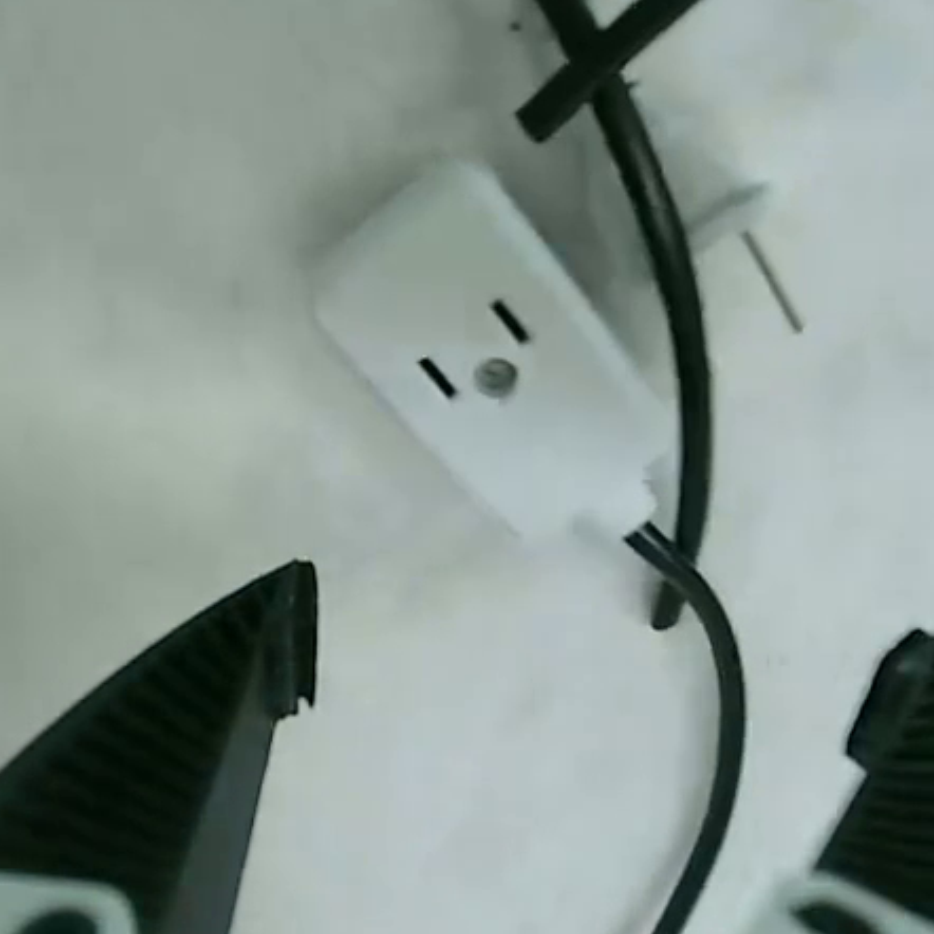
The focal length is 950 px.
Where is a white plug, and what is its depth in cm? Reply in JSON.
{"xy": [444, 299], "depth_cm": 12.4}
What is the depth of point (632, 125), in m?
0.120
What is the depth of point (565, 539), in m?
0.159
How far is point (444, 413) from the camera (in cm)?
13.1
